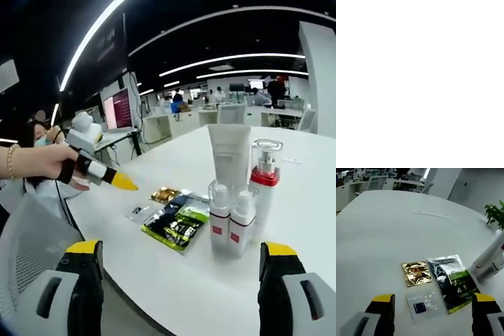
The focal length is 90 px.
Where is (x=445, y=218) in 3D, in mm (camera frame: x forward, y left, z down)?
(502, -147, -202)

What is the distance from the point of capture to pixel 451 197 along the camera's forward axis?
2988mm

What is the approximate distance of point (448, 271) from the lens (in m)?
0.235

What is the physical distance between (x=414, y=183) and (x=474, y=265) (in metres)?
2.576

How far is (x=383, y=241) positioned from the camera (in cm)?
26.6

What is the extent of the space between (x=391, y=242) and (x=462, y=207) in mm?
1082

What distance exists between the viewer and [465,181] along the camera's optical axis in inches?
86.98

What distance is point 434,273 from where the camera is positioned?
8.84 inches

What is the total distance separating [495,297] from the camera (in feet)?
0.647

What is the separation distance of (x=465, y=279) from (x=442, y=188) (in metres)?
3.031

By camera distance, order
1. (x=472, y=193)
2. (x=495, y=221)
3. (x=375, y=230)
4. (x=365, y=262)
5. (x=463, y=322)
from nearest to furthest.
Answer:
(x=463, y=322) < (x=365, y=262) < (x=375, y=230) < (x=495, y=221) < (x=472, y=193)

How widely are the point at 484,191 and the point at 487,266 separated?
9.650ft

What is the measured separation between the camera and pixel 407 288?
0.618 feet

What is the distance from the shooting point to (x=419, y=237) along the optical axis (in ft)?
1.032

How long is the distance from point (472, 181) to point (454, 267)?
3.389 metres

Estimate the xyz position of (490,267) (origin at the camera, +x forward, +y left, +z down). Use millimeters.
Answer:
(192, -193, 44)

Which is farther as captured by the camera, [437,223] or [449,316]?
[437,223]

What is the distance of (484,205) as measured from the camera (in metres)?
1.879

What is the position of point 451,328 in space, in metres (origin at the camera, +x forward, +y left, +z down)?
(0.135, -0.062, 0.168)

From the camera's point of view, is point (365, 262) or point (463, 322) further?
point (365, 262)

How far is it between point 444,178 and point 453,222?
2.658 metres

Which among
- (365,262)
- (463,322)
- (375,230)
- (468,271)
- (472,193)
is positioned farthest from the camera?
(472,193)

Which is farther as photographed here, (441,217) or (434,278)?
(441,217)
